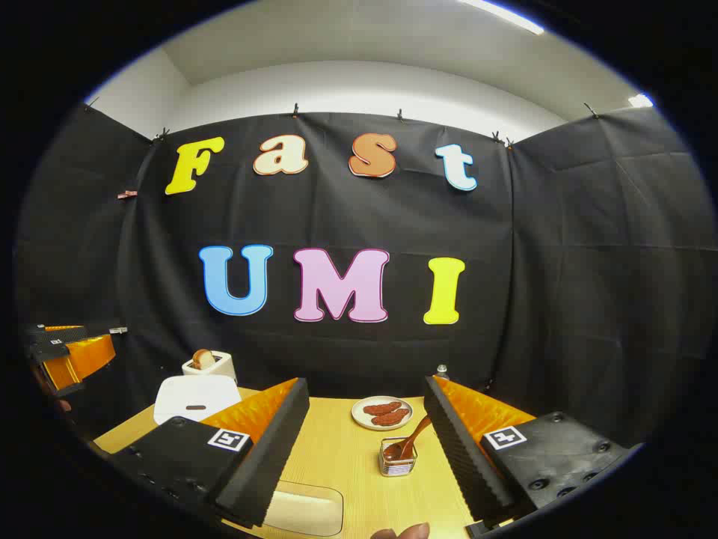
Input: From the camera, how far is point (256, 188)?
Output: 88.4 cm
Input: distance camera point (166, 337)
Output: 75.1 cm
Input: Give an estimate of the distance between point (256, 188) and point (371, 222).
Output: 50.7 cm
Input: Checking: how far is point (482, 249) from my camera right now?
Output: 97.9 cm
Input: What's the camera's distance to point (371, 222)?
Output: 92.7 cm
